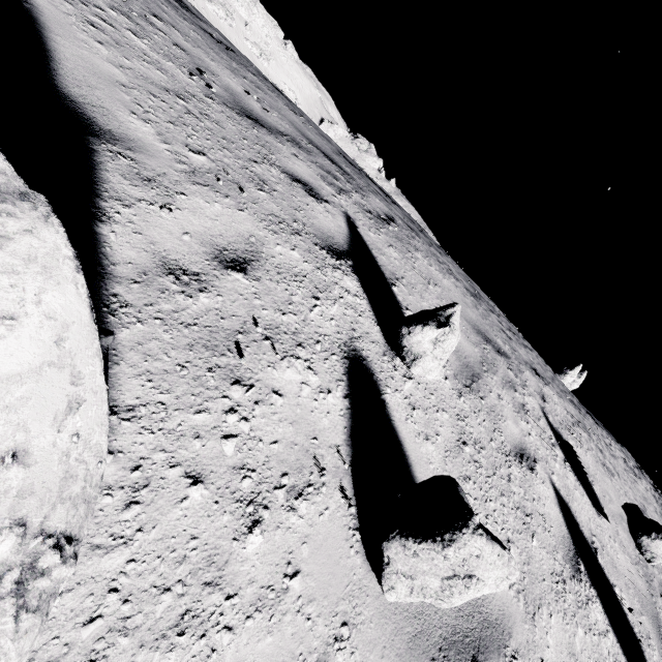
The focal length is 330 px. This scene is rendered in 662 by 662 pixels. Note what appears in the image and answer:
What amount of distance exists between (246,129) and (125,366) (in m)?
3.23

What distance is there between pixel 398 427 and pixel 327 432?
0.74 metres

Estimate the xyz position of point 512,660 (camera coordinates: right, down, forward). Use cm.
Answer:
(120, 218, 219)

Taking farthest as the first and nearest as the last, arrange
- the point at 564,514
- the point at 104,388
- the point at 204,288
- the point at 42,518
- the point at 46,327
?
the point at 564,514 > the point at 204,288 > the point at 104,388 > the point at 42,518 > the point at 46,327

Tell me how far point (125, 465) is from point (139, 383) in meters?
0.35

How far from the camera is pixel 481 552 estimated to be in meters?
1.66

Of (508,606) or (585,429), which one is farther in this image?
(585,429)

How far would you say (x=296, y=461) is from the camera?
1818 mm

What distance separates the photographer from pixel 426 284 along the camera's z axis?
192 inches

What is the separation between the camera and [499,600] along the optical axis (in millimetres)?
2373

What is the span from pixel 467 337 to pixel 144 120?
14.2 feet

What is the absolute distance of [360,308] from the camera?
119 inches

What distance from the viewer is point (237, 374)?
1828 millimetres

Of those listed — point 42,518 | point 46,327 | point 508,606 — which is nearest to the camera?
point 46,327

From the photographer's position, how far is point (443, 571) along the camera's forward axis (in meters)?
1.66

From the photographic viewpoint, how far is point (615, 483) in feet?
22.0

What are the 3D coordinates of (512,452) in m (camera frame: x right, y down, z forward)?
(2.08, 1.39, 3.79)

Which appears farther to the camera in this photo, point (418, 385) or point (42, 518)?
point (418, 385)

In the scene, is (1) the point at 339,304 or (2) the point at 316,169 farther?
(2) the point at 316,169

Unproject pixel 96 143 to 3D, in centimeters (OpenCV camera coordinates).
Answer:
(-139, -112, 197)

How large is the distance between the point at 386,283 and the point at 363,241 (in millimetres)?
692

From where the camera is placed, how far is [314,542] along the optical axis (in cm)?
168

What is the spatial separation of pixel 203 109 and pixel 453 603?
430cm
